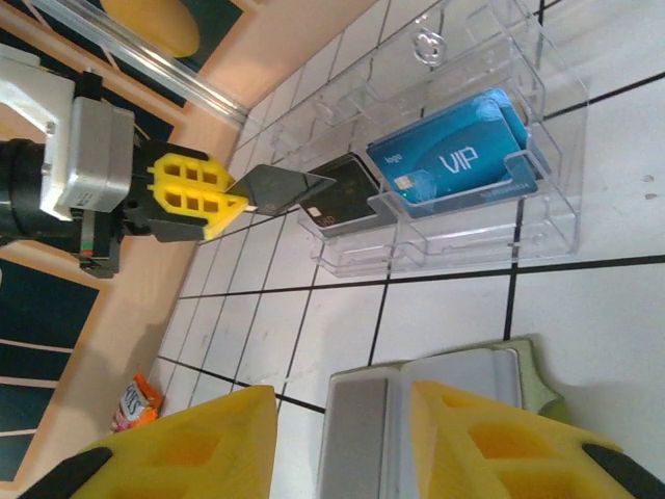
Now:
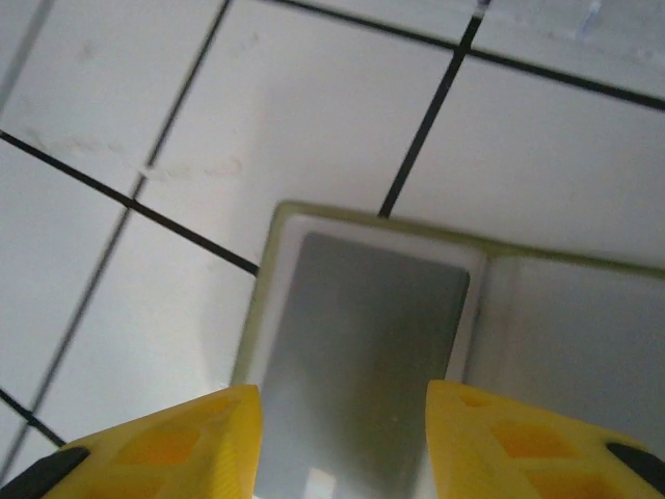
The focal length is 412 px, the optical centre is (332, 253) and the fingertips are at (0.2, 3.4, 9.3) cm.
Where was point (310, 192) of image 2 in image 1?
[341, 366]
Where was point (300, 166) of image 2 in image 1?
[337, 355]
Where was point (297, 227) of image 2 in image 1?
[334, 382]
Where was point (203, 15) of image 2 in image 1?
[302, 303]
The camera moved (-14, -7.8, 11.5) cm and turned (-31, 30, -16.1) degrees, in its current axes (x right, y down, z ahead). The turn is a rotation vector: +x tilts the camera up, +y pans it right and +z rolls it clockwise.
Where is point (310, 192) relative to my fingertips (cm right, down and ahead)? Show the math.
Same point in image 1: (341, 366)
Lens distortion: small
Corrected for the turn = (341, 366) rotated by (31, -30, 16.1) degrees = (99, 96)
Parallax in x = 99 - 310 = -211 px
Pixels from centre = 99 - 332 = -233 px
Depth = (focal length * move right - pixels from centre * move ahead) / parallax = (412 * (-14) - (-233) * 11.5) / (-211) = (-5768 - (-2679.5)) / (-211) = -3088.5 / (-211) = 14.6 cm
Right of the camera = (x - centre x) * depth / focal length = (310 - 332) * 14.6 / 412 = -0.8 cm
Down from the camera = (y - centre y) * depth / focal length = (192 - 253) * 14.6 / 412 = -2.2 cm
Offset = (right, down, depth) - fingertips = (-0.8, -2.2, 14.6) - (0.2, 3.4, 9.3) = (-1.0, -5.6, 5.3) cm
If I closed now, would that point be between the fingertips? no
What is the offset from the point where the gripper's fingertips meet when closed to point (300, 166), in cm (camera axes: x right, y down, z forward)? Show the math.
Same point in image 1: (337, 355)
Lens distortion: small
Corrected for the turn = (337, 355) rotated by (31, -30, 16.1) degrees = (96, 82)
Parallax in x = 96 - 300 = -204 px
Pixels from centre = 96 - 332 = -236 px
Depth = (focal length * move right - pixels from centre * move ahead) / parallax = (412 * (-14) - (-236) * 11.5) / (-204) = (-5768 - (-2714)) / (-204) = -3054 / (-204) = 15.0 cm
Right of the camera = (x - centre x) * depth / focal length = (300 - 332) * 15.0 / 412 = -1.2 cm
Down from the camera = (y - centre y) * depth / focal length = (166 - 253) * 15.0 / 412 = -3.2 cm
Offset = (right, down, depth) - fingertips = (-1.2, -3.2, 15.0) - (0.2, 3.4, 9.3) = (-1.4, -6.6, 5.7) cm
If I closed now, would that point be between the fingertips? no
